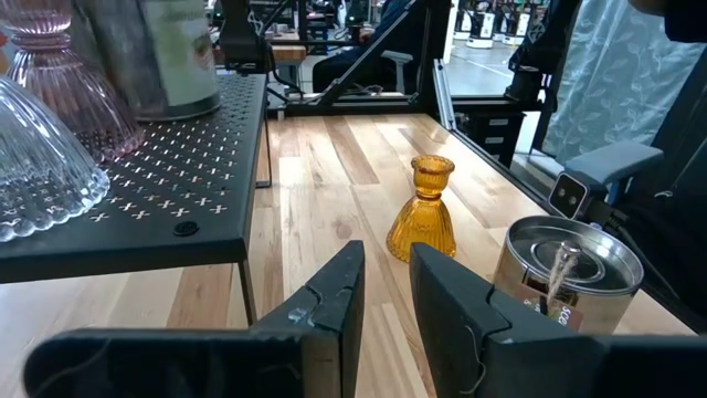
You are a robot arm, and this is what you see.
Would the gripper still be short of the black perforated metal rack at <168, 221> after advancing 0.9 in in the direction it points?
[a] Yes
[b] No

a

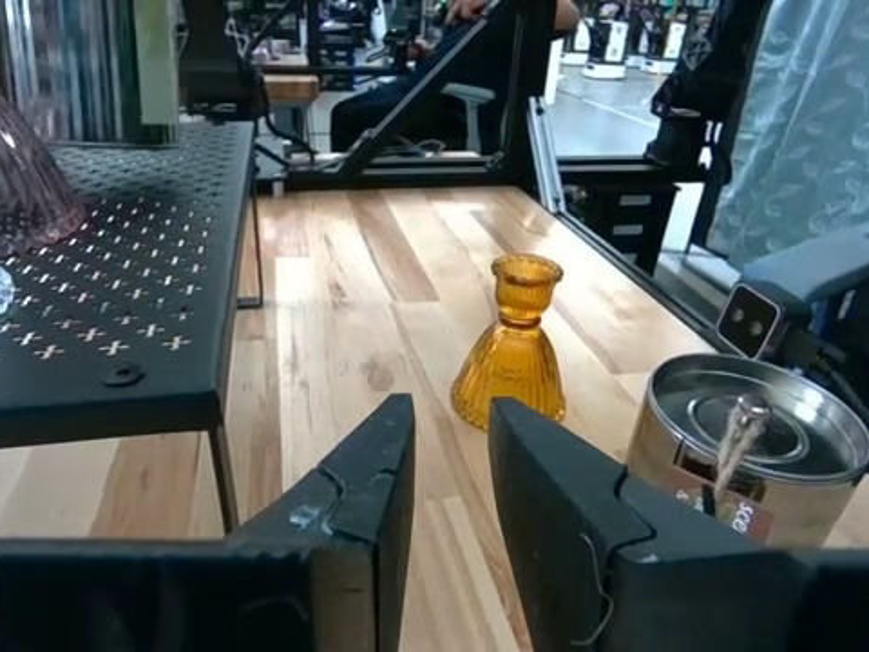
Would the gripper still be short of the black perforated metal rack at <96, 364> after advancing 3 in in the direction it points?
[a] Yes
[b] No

b

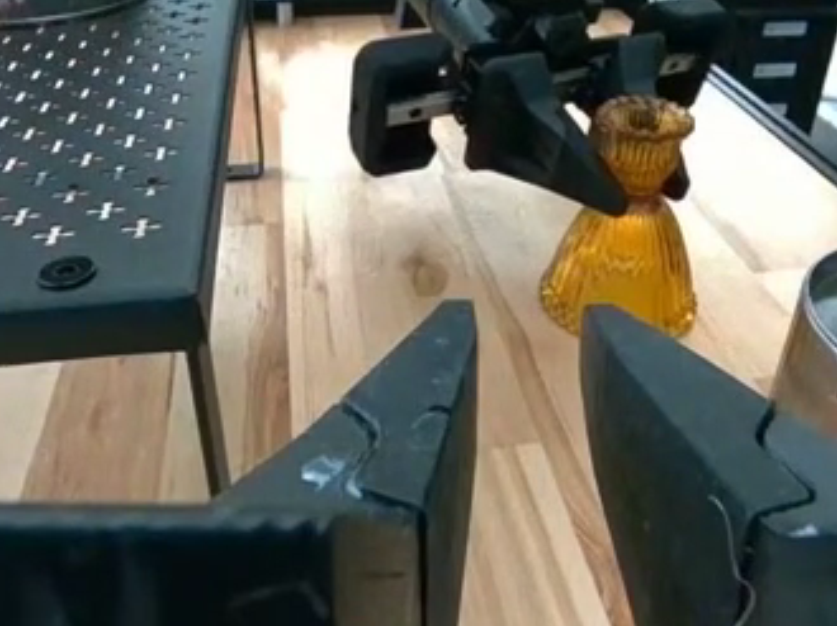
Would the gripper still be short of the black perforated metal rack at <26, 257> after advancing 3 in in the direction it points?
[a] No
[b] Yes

a

